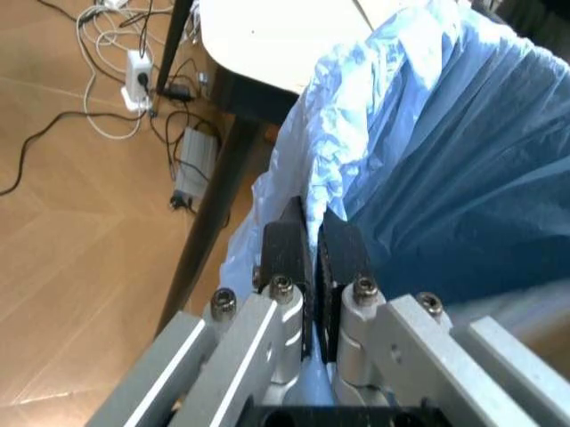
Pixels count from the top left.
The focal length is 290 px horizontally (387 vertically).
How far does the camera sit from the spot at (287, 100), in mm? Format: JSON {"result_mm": 274}
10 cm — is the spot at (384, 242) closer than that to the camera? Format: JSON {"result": false}
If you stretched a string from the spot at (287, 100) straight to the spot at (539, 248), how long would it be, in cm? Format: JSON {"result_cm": 21.1}
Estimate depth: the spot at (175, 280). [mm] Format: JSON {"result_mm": 552}
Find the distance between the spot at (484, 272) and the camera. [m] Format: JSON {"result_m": 0.215}
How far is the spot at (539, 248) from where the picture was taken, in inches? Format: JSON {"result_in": 7.5}
